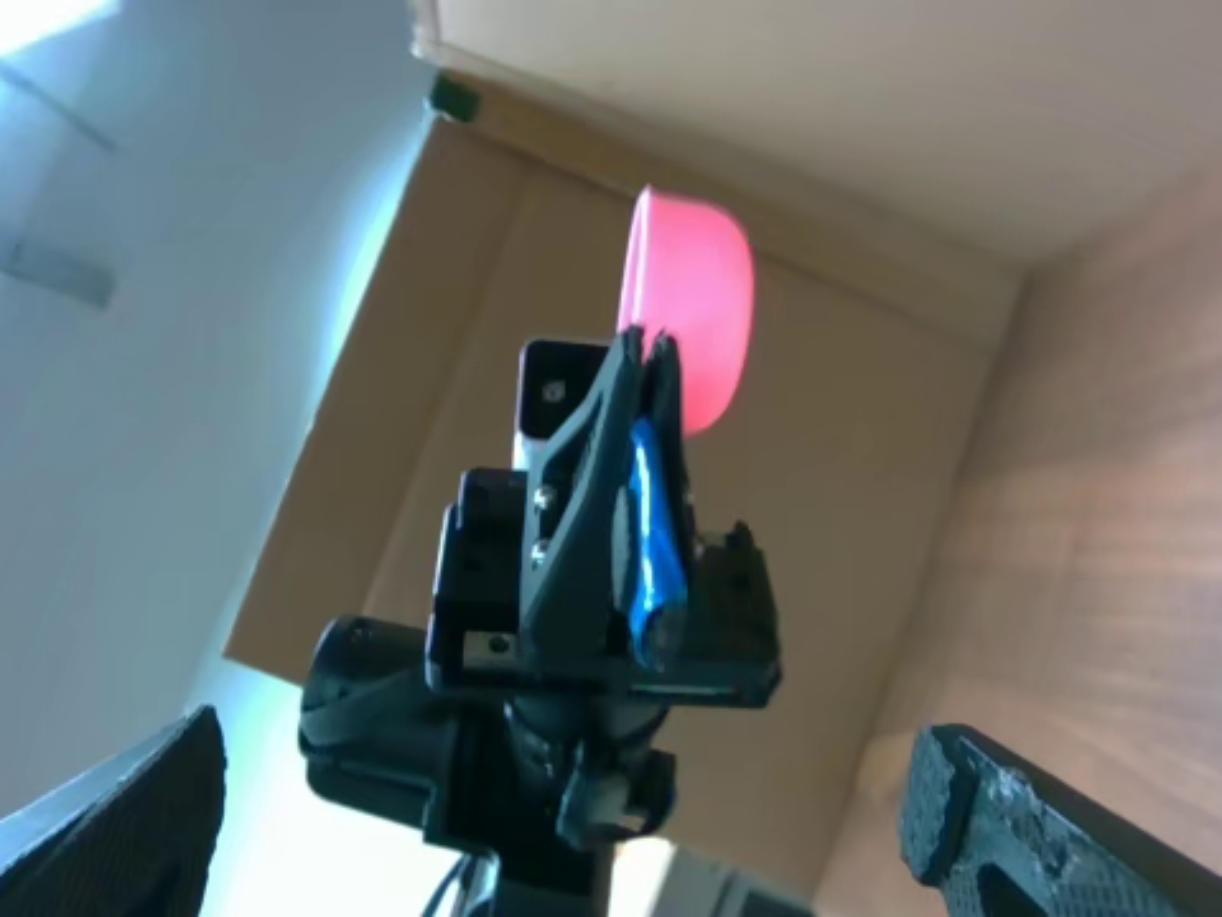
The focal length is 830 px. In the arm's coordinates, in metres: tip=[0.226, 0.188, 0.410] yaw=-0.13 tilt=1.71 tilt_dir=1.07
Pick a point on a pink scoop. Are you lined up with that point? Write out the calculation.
Pink scoop: pixel (691, 271)
Where the gripper would land if lowered straight down: right of the picture
Error right in the picture ≈ 0.084 m (measured in the arm's xy plane; from this camera angle, the point appears left of the landing spot)
Error up in the picture ≈ 0.122 m
Picture right, in the arm's axes = (cos(yaw), sin(yaw)) = (cos(-0.13), sin(-0.13)) = (0.992, -0.130)
Picture up, in the arm's axes = (-sin(yaw), cos(yaw)) = (0.130, 0.992)
Move = error right × picture right + error up × picture up = 0.084 × (0.992, -0.130) + 0.122 × (0.130, 0.992) = (0.099, 0.110) m
Target = tip + move = (0.226, 0.188) + (0.099, 0.110) = (0.325, 0.298) m
Distance to move = √(0.099² + 0.110²) = 0.148 m
Lined up (within 0.02 m)? 0.148 ≥ 0.02, so no
